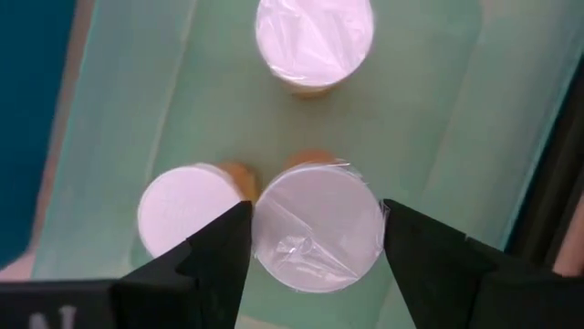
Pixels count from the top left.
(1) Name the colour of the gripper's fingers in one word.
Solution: Black
(2) Compare the spot at pixel 548,16 with the white cap at 318,224: which one is closer to the camera?
Solution: the white cap at 318,224
(3) Distance of the spot at pixel 391,205 relative to the spot at pixel 224,142?
Solution: 11.1cm
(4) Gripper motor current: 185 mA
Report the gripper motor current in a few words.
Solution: 185 mA
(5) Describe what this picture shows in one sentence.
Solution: A black two-fingered gripper is positioned around one of three white-topped, orange-bodied containers in a pale green translucent tray.
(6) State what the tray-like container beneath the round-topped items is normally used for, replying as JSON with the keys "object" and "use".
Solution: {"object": "tray", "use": "holding or storing items"}
